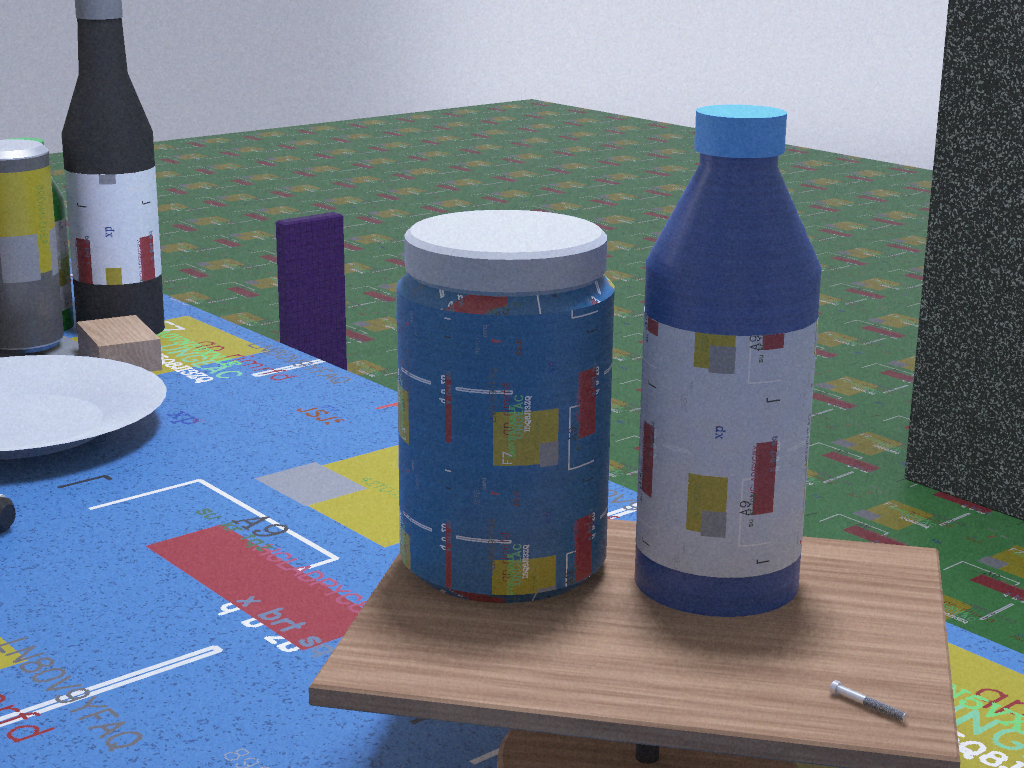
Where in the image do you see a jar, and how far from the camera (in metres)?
[504, 403], 0.536 metres

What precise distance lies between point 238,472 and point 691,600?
37.3 cm

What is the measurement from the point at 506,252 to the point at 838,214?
4553 millimetres

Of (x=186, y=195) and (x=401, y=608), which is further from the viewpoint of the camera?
(x=186, y=195)

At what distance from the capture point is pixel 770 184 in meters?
0.527

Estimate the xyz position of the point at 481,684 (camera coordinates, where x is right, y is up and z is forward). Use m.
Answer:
(-0.010, -0.096, 0.510)

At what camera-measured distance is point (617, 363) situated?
346.5cm

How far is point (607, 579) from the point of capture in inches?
23.03

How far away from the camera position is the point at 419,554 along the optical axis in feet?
1.866

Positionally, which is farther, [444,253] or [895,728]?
[444,253]

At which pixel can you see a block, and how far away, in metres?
[120, 341], 1.022 metres

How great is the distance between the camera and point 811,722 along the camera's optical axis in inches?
19.27

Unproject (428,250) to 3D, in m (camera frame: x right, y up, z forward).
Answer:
(-0.028, 0.045, 0.534)

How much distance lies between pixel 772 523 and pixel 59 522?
0.402 meters

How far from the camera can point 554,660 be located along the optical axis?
526mm

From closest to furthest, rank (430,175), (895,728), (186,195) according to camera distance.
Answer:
(895,728) < (186,195) < (430,175)

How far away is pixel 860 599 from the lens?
0.571 meters

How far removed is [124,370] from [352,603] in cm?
32.3

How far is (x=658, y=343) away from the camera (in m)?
0.541
